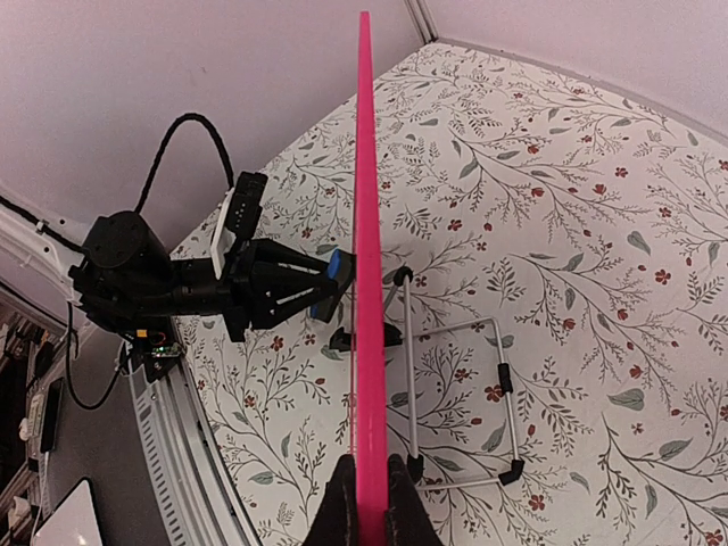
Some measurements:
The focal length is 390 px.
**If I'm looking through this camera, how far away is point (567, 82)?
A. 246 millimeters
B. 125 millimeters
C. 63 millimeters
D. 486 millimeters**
D

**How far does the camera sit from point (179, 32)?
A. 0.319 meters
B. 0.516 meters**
B

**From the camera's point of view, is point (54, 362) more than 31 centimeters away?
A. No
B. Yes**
B

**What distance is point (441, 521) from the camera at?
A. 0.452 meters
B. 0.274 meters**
B

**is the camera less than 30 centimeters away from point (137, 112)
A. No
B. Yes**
A

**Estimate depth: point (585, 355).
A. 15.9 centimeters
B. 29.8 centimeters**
B

